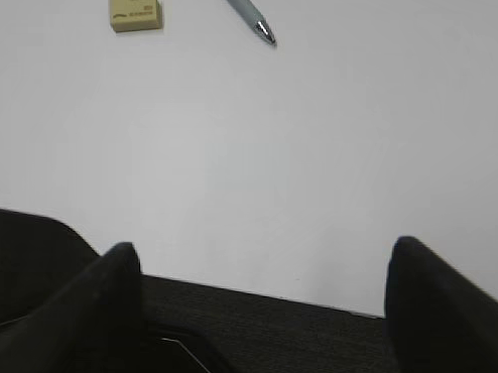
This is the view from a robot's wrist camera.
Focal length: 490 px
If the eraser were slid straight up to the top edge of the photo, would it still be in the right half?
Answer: no
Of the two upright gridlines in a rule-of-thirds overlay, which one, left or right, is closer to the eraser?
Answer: left
